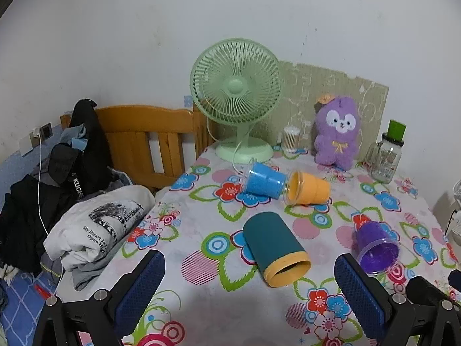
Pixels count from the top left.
Query: For the purple plush toy to come early in a sideways sweep across the picture, which side should the sweep start on, right or left?
Result: right
Query: Exchanging the green cap located at (396, 128) with the blue cup located at (262, 181), does the blue cup located at (262, 181) travel toward the image's right or left side?
Result: right
Query: If a gripper carried one of them right in front of its camera, which would leave less of the scene visible, the blue cup located at (262, 181) or the purple plush toy?
Result: the purple plush toy
Query: An arrow in the image starts at the blue cup located at (262, 181) and ends at the green cap located at (396, 128). Ignoring vertical movement, which way does it point, right or left?
Result: right
Query: Centered and lined up on top of the purple plush toy, would the blue cup located at (262, 181) extend past both ends of it?
Result: no
Query: If the robot finishes with the purple plush toy and moves on to the green desk fan, is its sideways motion in the image to the right or left?
Result: left
